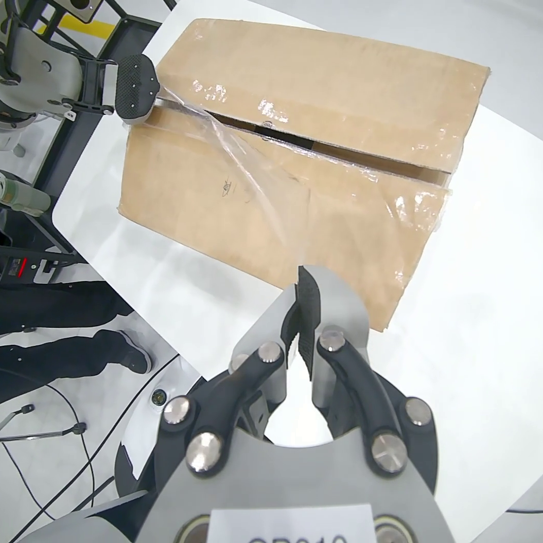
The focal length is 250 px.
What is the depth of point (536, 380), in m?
0.31
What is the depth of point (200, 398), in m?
0.07
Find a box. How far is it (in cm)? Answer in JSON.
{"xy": [316, 93], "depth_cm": 21.5}
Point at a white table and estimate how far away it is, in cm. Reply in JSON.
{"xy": [526, 267], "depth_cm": 32.4}
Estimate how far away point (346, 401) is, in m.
0.07
